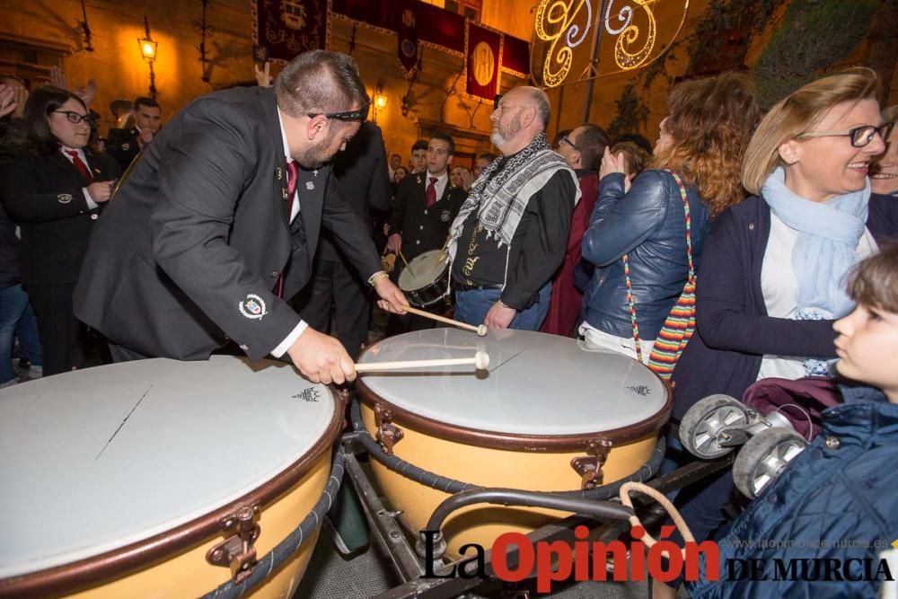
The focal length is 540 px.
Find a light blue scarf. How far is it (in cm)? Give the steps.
Location: (821, 246)
Edges: (781, 167), (819, 368)
Apparent size = √((819 − 781)² + (368 − 167)²) = 205 px
Physical size ≈ 47.7 cm
Distance from the camera = focal length × physical size ÷ apparent size = 540 × 47.7 ÷ 205 = 125.6 cm
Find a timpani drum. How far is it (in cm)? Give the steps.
Location: (508, 423)
Edges: (368, 431), (667, 415)
Apparent size = √((667 − 368)² + (431 − 415)²) = 299 px
Physical size ≈ 61.9 cm
Distance from the camera = focal length × physical size ÷ apparent size = 540 × 61.9 ÷ 299 = 111.8 cm
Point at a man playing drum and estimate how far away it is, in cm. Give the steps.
Location: (233, 225)
Edges: (120, 360), (355, 64)
Apparent size = √((355 − 120)² + (360 − 64)²) = 378 px
Physical size ≈ 89.7 cm
Distance from the camera = focal length × physical size ÷ apparent size = 540 × 89.7 ÷ 378 = 128.1 cm
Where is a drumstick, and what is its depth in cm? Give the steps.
Location: (427, 364)
Edges: (356, 368), (488, 359)
Apparent size = √((488 − 356)² + (368 − 359)²) = 132 px
Physical size ≈ 27.2 cm
Distance from the camera = focal length × physical size ÷ apparent size = 540 × 27.2 ÷ 132 = 111.3 cm
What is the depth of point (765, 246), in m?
1.31
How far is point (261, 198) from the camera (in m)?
1.29
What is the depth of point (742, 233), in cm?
132.9
